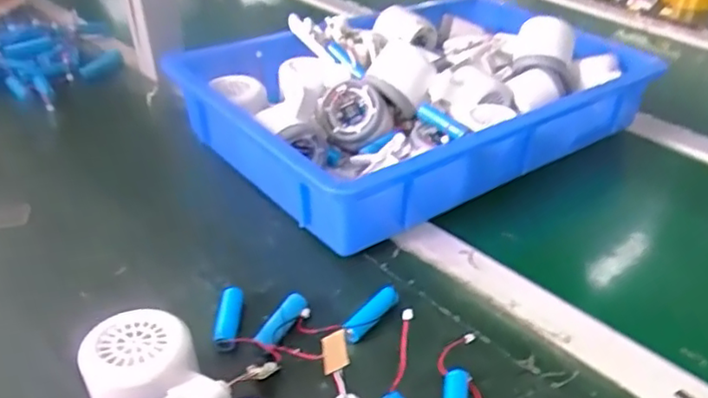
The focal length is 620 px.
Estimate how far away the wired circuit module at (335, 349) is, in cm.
38.2
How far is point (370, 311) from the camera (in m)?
0.434
